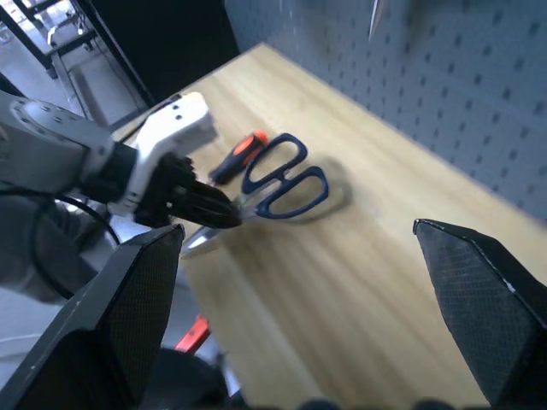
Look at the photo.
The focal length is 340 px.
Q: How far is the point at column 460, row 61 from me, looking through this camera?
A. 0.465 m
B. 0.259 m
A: B.
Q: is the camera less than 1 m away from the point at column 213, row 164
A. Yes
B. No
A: A.
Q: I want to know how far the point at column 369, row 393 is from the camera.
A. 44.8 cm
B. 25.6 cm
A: B.
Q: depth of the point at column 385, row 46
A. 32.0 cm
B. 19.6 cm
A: A.
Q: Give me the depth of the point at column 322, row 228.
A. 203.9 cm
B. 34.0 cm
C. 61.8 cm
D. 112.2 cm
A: B.
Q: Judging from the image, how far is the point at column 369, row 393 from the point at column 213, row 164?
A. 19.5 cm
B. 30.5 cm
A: B.
